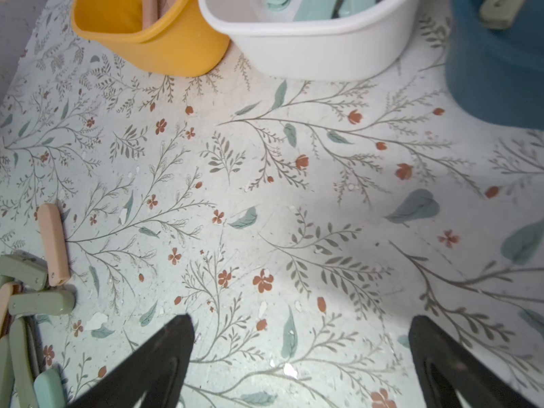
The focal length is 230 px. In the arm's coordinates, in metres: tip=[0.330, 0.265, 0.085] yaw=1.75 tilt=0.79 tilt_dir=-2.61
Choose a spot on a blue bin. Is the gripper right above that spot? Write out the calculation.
Blue bin: at (543, 74)
Going straight down, the gripper lands at: (336, 305)
Offset right in the image ~ 0.100 m
Offset up in the image ~ 0.095 m
Image right, in the arm's axes = (cos(yaw), sin(yaw)) = (cos(1.75), sin(1.75)) = (-0.178, 0.984)
Image up, in the arm's axes = (-sin(yaw), cos(yaw)) = (-0.984, -0.178)
Move = offset right * image right + offset up * image up = 0.100 * (-0.178, 0.984) + 0.095 * (-0.984, -0.178) = (-0.111, 0.081) m
New position = tip + move = (0.330, 0.265) + (-0.111, 0.081) = (0.219, 0.346) m
Distance to move = sqrt((-0.111)**2 + 0.081**2) = 0.137 m
Lined up (within 0.02 m)? 0.137 >= 0.02, so no
